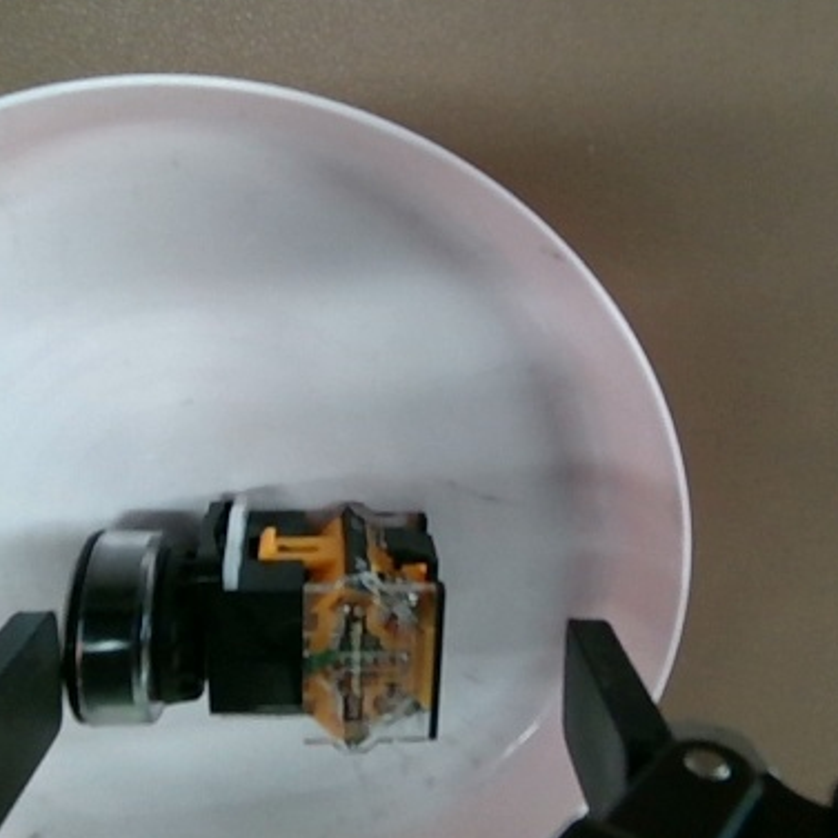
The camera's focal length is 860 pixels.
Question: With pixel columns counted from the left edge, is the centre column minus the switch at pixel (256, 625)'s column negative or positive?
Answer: positive

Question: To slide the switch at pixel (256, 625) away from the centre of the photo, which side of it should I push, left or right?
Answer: right

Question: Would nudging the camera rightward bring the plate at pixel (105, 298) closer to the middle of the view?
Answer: no

